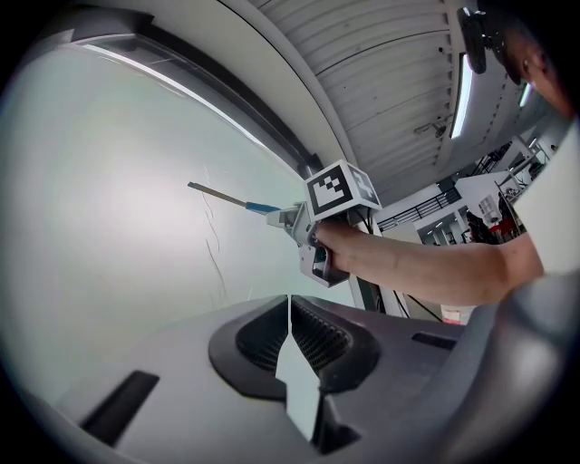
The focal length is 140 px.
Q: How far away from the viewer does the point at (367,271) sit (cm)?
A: 15.4 centimetres
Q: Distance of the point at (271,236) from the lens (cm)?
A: 35.3 centimetres
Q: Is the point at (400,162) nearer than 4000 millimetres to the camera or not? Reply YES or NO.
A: YES
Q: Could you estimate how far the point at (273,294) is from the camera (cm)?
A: 27.8 centimetres
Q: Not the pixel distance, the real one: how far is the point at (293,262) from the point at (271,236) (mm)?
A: 100 millimetres
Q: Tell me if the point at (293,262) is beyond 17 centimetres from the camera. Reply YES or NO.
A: YES
